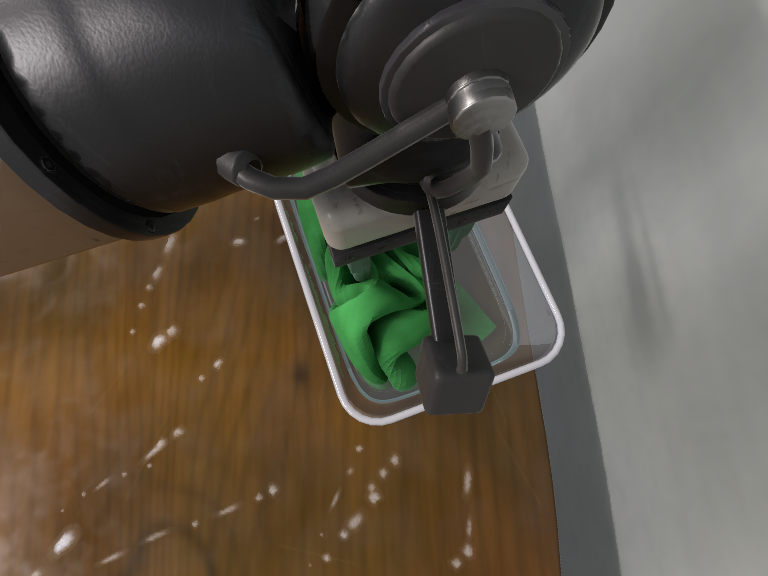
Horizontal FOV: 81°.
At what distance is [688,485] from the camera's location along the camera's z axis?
0.843 ft

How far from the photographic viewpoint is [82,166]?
109mm

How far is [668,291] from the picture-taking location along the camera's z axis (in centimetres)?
26.4

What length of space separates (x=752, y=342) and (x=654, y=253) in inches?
3.20

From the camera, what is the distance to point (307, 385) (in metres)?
0.316

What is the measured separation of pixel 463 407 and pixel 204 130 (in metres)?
0.128

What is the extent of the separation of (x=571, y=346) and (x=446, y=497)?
180 millimetres

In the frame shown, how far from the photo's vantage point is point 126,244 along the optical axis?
1.121 feet

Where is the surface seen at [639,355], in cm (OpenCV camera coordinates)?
(16.8, 4.4, 29.6)

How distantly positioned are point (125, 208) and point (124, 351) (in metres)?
0.233

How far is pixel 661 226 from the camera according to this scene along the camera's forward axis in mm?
267

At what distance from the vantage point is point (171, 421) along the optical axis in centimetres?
30.8

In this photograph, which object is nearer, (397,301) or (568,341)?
(397,301)

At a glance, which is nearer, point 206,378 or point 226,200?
point 206,378

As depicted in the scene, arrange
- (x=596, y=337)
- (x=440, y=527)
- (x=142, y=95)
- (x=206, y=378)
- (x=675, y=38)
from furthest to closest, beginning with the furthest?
(x=596, y=337)
(x=206, y=378)
(x=440, y=527)
(x=675, y=38)
(x=142, y=95)

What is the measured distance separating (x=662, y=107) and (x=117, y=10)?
27.7cm

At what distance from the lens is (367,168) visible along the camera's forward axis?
4.47 inches

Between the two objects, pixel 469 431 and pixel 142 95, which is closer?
pixel 142 95

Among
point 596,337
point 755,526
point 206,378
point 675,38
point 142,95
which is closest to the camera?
point 142,95

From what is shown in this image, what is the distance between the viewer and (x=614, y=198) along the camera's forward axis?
0.315 m

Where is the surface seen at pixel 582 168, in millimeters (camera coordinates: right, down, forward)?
(158, -95, 357)

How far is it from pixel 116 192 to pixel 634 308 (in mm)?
300

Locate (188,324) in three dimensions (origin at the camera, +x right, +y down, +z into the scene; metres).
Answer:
(-0.142, 0.026, 0.326)
